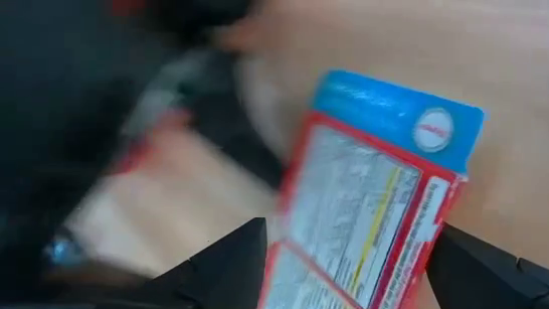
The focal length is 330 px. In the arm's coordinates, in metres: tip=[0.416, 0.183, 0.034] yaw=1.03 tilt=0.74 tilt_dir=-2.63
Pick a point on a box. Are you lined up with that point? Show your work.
Box: pixel (367, 221)
Going straight down, the gripper lands at: (359, 235)
Gap right in the image: about 0.003 m
Gap up in the image: about 0.005 m
Image right, in the arm's axes = (cos(yaw), sin(yaw)) = (cos(1.03), sin(1.03)) = (0.515, 0.857)
Image up, in the arm's axes = (-sin(yaw), cos(yaw)) = (-0.857, 0.515)
Move = gap right * image right + gap up * image up = 0.003 * (0.515, 0.857) + 0.005 * (-0.857, 0.515) = (-0.003, 0.005) m
New position = tip + move = (0.416, 0.183) + (-0.003, 0.005) = (0.413, 0.188) m
Distance to move = sqrt((-0.003)^2 + 0.005^2) = 0.006 m
Lined up (within 0.02 m)? 0.006 < 0.02, so yes
